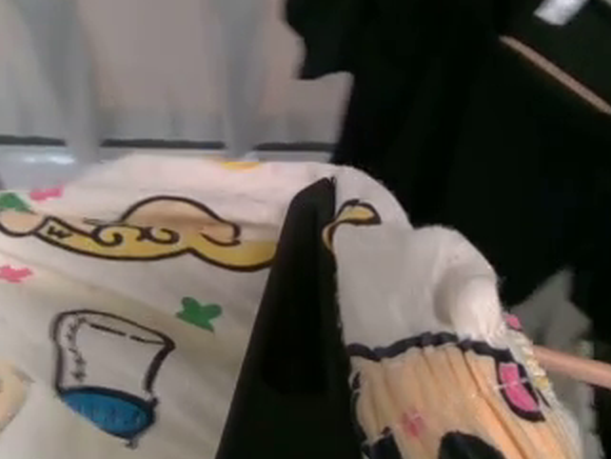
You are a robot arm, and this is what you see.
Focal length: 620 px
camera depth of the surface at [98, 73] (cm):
146
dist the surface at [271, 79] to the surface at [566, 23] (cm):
104
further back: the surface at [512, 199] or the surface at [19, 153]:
surface at [19, 153]
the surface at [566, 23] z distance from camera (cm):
53
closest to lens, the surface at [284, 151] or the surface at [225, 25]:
surface at [225, 25]
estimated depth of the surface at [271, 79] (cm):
151
